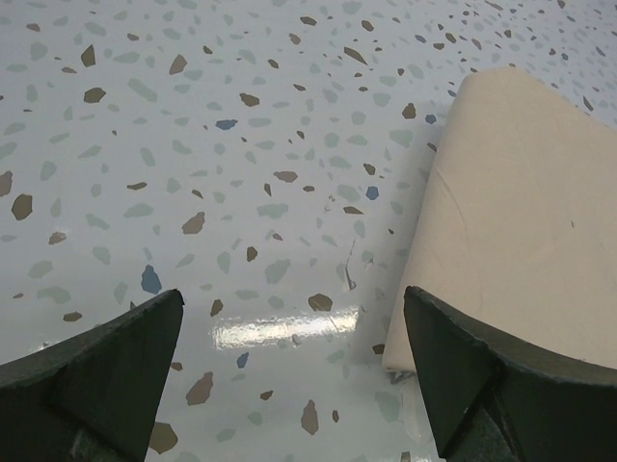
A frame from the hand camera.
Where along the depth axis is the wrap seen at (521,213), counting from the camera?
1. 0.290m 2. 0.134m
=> 1
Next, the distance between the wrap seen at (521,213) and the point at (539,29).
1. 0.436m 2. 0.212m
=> 1
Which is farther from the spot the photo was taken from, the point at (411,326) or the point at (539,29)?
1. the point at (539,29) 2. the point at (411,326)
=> 1
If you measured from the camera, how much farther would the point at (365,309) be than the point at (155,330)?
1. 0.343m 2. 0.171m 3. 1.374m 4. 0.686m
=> 2
